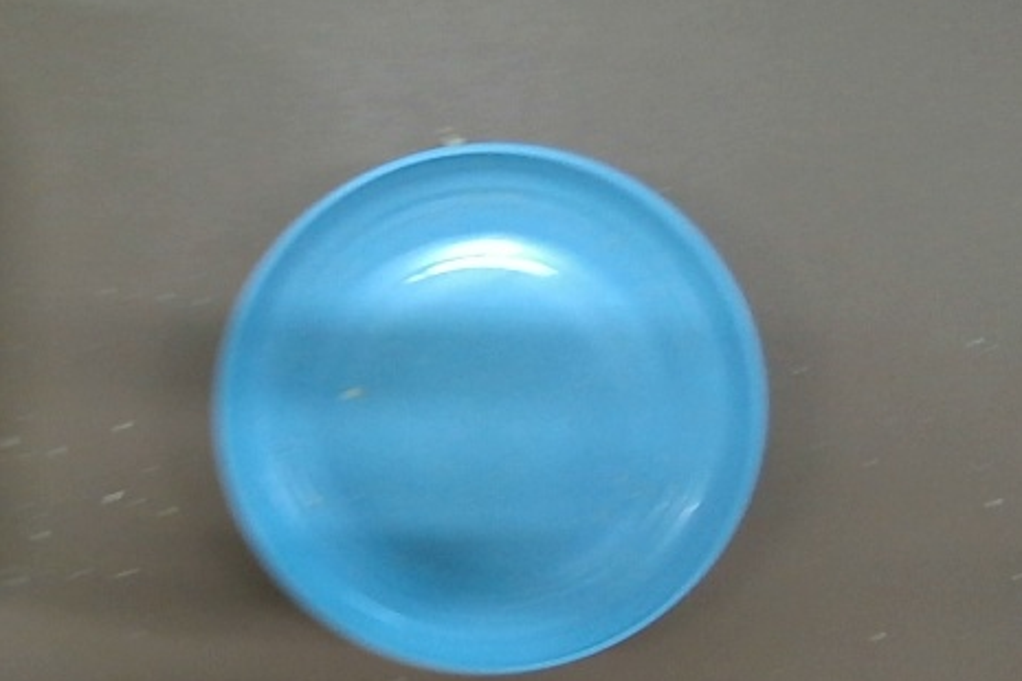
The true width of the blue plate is 20.0 centimetres.
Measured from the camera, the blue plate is 33.0 centimetres away.
